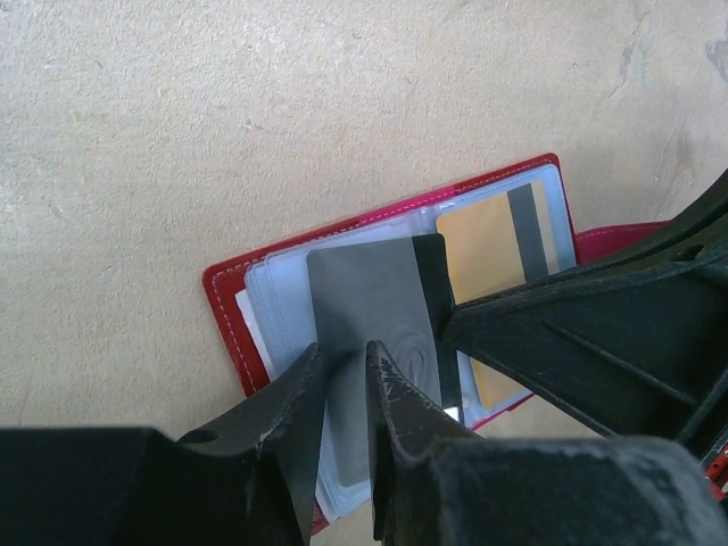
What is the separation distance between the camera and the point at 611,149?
21.6 centimetres

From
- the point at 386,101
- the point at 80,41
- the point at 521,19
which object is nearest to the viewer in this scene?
the point at 80,41

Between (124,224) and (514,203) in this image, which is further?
(514,203)

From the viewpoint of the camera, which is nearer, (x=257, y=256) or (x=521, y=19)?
(x=257, y=256)

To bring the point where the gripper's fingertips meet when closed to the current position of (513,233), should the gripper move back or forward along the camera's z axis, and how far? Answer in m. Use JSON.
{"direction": "forward", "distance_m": 0.037}

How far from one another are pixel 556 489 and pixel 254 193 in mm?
133

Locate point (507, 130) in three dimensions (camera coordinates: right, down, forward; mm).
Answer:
(59, -62, 188)

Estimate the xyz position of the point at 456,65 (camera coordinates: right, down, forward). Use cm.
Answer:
(3.4, -8.3, 17.4)

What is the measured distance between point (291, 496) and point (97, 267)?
0.310 ft

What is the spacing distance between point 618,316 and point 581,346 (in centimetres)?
1.5

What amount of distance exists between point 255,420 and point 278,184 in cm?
8.9

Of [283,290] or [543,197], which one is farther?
[543,197]

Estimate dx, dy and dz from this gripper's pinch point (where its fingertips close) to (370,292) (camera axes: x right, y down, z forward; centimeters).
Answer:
(0.8, -1.9, 1.1)

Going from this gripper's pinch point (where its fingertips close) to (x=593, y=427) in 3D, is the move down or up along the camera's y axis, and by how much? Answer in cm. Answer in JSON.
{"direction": "down", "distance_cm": 2.6}

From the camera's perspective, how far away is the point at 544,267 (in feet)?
0.638

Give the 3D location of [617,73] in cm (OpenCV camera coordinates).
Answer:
(12.0, -9.9, 21.2)

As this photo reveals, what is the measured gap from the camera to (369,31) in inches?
6.18

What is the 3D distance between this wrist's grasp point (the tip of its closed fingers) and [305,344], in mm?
15

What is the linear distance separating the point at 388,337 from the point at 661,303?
3.51 inches

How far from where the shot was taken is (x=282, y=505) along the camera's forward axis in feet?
0.227

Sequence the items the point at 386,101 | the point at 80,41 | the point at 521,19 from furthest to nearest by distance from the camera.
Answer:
1. the point at 521,19
2. the point at 386,101
3. the point at 80,41

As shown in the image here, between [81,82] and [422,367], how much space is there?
0.143 meters

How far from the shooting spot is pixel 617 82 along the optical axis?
21.3 centimetres

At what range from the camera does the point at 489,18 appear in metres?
0.178

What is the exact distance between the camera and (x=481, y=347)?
0.163 metres

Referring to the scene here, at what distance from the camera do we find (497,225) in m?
0.182

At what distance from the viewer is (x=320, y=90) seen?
0.498 ft
